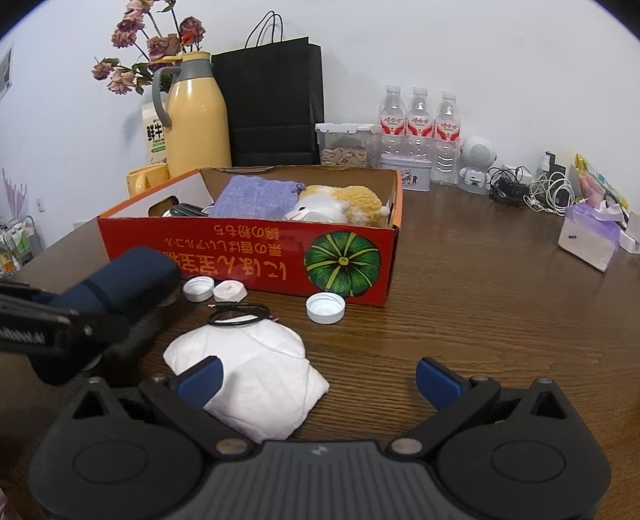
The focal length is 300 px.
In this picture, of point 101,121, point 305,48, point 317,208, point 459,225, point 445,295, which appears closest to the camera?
point 445,295

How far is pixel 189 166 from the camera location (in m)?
0.514

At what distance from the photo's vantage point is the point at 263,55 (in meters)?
0.487

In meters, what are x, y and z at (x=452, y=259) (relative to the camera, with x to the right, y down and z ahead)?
(0.150, -0.034, 0.317)

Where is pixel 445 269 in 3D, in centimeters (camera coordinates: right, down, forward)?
(13.2, -2.1, 29.7)

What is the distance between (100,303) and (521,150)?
0.826 metres

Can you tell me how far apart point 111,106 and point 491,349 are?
47.99 inches

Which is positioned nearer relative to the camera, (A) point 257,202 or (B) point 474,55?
(A) point 257,202

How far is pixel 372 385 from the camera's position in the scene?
17.9cm

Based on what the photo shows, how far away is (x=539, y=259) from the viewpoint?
1.058 feet

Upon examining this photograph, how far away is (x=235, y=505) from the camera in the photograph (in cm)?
3.9

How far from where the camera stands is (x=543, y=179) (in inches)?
20.34

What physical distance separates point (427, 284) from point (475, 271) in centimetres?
7.0

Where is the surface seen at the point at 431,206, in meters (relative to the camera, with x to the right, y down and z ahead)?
(0.193, -0.144, 0.480)

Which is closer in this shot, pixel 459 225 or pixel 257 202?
pixel 257 202

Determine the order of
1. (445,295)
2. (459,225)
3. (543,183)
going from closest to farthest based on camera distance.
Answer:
(445,295)
(459,225)
(543,183)

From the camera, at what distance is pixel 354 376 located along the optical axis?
7.29 inches

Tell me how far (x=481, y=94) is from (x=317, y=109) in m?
0.390

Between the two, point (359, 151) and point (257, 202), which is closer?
point (257, 202)

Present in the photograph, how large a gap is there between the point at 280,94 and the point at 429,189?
0.373 metres

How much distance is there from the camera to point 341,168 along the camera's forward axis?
0.401 meters

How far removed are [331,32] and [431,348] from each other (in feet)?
2.360

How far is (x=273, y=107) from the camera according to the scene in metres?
0.550
